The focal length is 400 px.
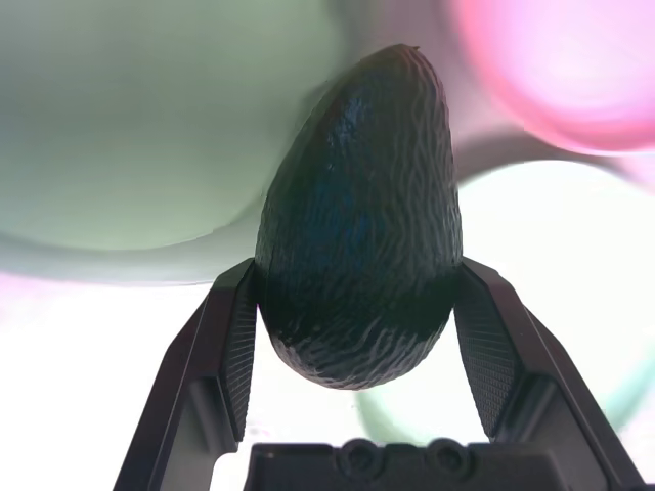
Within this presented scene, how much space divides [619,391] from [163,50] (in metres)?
0.295

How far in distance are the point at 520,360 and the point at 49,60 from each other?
0.201 m

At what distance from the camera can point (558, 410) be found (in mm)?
82

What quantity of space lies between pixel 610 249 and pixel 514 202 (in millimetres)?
63

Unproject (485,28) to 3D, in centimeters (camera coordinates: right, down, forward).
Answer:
(7.4, -9.8, 18.0)

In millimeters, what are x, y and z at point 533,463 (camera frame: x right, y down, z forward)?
(33, 34, 62)

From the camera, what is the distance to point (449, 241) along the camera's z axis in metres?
0.113

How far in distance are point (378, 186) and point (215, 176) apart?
0.353 feet

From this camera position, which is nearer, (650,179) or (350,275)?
(350,275)

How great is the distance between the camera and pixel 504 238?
205 millimetres

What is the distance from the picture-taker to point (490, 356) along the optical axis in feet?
0.338

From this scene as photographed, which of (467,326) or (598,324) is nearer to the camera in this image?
(467,326)

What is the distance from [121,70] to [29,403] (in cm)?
16.6

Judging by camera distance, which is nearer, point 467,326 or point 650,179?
point 467,326

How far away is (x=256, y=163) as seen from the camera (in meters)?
0.186

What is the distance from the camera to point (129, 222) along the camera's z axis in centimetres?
18.3

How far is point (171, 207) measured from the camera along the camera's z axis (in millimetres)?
185

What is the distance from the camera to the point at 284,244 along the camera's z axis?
110mm

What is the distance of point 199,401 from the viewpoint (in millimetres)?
86

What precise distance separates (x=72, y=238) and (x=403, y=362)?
0.155 metres

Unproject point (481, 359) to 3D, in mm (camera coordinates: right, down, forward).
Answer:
(43, 31, 109)
